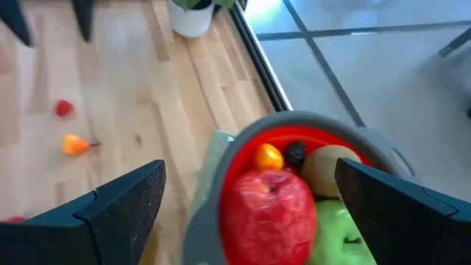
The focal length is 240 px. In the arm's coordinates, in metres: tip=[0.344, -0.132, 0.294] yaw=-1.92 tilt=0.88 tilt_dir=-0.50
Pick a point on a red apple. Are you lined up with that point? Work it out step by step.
Red apple: pixel (268, 206)
Going straight down, the gripper lands at: (229, 207)
Error right in the image: about 0.026 m
Error up in the image: about -0.001 m
Image right, in the arm's axes = (cos(yaw), sin(yaw)) = (cos(-1.92), sin(-1.92)) = (-0.342, -0.940)
Image up, in the arm's axes = (-sin(yaw), cos(yaw)) = (0.940, -0.342)
Move = error right * image right + error up * image up = 0.026 * (-0.342, -0.940) + (-0.001) * (0.940, -0.342) = (-0.010, -0.024) m
New position = tip + move = (0.344, -0.132) + (-0.010, -0.024) = (0.334, -0.156) m
Length of the move = sqrt((-0.010)^2 + (-0.024)^2) = 0.026 m
Lined up (within 0.02 m)? 0.026 >= 0.02, so no
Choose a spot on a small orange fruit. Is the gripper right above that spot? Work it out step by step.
Small orange fruit: pixel (270, 156)
Going straight down, the gripper lands at: (229, 207)
Error right in the image: about 0.042 m
Error up in the image: about 0.052 m
Image right, in the arm's axes = (cos(yaw), sin(yaw)) = (cos(-1.92), sin(-1.92)) = (-0.342, -0.940)
Image up, in the arm's axes = (-sin(yaw), cos(yaw)) = (0.940, -0.342)
Move = error right * image right + error up * image up = 0.042 * (-0.342, -0.940) + 0.052 * (0.940, -0.342) = (0.035, -0.057) m
New position = tip + move = (0.344, -0.132) + (0.035, -0.057) = (0.379, -0.189) m
Length of the move = sqrt(0.035^2 + (-0.057)^2) = 0.067 m
Lined up (within 0.02 m)? 0.067 >= 0.02, so no
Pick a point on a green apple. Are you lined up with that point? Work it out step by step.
Green apple: pixel (340, 230)
Going straight down, the gripper lands at: (229, 207)
Error right in the image: about 0.100 m
Error up in the image: about -0.011 m
Image right, in the arm's axes = (cos(yaw), sin(yaw)) = (cos(-1.92), sin(-1.92)) = (-0.342, -0.940)
Image up, in the arm's axes = (-sin(yaw), cos(yaw)) = (0.940, -0.342)
Move = error right * image right + error up * image up = 0.100 * (-0.342, -0.940) + (-0.011) * (0.940, -0.342) = (-0.045, -0.090) m
New position = tip + move = (0.344, -0.132) + (-0.045, -0.090) = (0.299, -0.222) m
Length of the move = sqrt((-0.045)^2 + (-0.090)^2) = 0.101 m
Lined up (within 0.02 m)? 0.101 >= 0.02, so no
